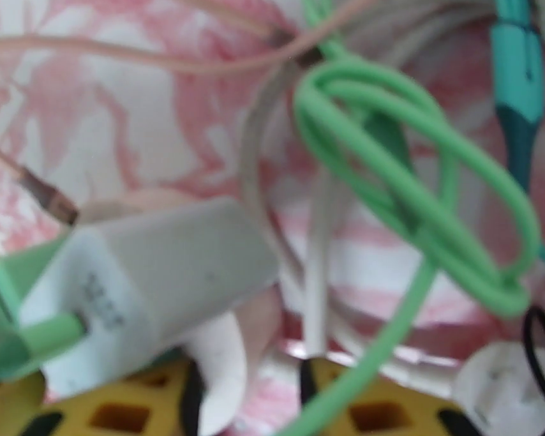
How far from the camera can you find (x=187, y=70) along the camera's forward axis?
0.474ft

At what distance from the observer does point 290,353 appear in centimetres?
15.3

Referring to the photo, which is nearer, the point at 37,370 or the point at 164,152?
the point at 37,370

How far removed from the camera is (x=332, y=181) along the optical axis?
13.2cm

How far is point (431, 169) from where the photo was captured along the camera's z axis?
0.120 metres

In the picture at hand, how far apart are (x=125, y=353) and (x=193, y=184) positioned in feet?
0.298

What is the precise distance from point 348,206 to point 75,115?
13.3cm

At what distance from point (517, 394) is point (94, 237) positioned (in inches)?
5.45

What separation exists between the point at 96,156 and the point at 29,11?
0.104 metres

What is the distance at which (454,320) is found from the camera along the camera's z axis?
124 mm

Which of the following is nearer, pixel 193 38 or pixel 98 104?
pixel 193 38

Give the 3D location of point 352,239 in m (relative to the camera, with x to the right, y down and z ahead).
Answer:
(0.026, 0.007, 0.135)

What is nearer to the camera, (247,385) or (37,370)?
(37,370)

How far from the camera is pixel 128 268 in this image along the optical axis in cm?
7.3

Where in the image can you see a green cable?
(318, 108)

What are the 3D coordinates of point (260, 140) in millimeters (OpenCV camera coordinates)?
(-4, -26, 141)

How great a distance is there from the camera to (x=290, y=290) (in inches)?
5.85

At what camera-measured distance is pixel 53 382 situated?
0.093 meters
